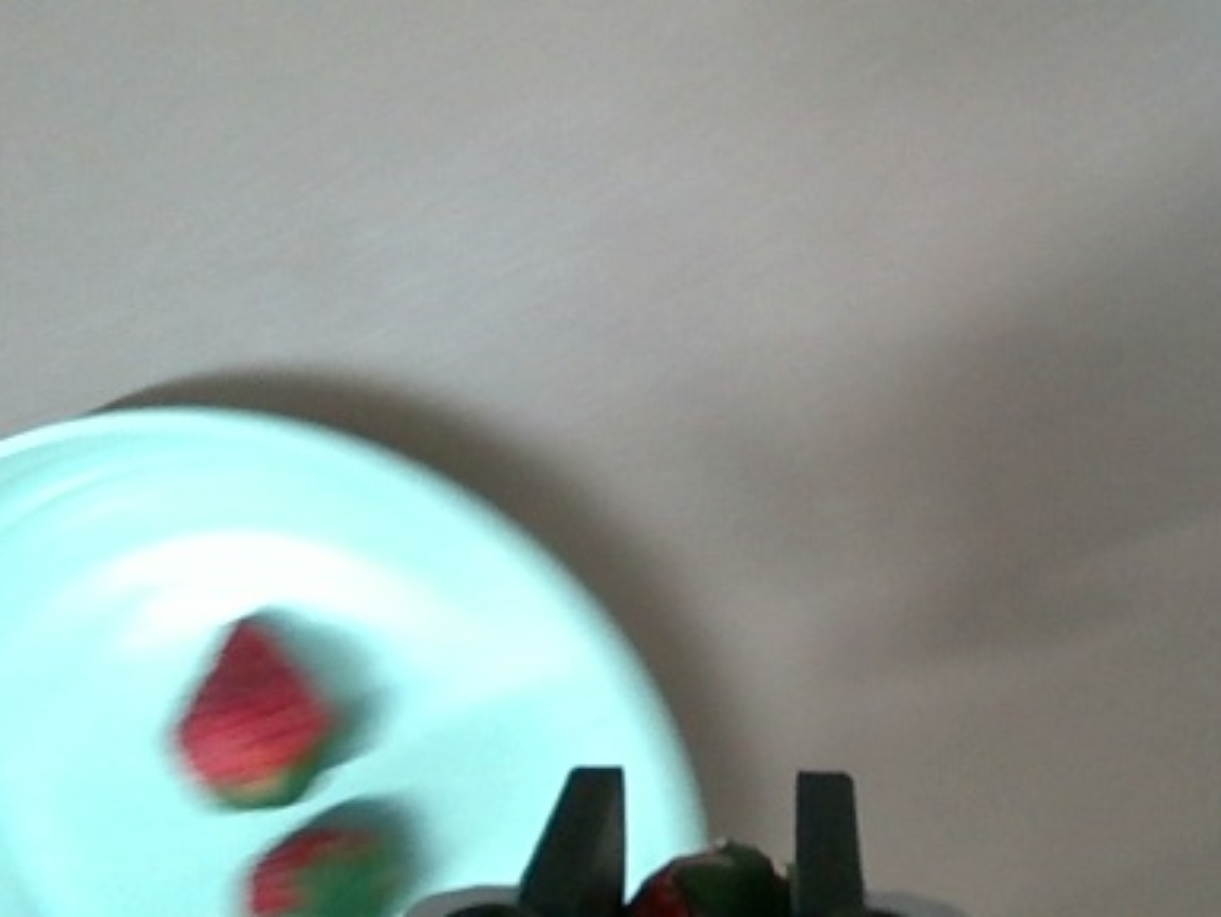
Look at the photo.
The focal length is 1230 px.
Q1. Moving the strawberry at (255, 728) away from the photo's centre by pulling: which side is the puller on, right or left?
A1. left

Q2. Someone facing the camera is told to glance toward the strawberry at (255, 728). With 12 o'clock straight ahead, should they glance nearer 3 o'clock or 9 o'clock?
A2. 3 o'clock

